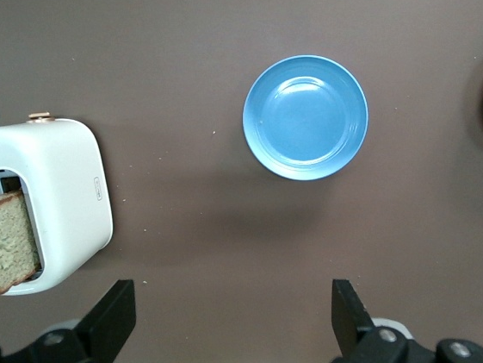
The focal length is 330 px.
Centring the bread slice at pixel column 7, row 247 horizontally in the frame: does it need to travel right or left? right
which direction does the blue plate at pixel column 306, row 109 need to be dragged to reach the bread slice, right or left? left
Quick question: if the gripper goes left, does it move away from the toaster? no
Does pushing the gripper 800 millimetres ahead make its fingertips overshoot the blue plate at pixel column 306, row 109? yes
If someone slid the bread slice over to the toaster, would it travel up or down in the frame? up
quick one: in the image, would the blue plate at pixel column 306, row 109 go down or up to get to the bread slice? down
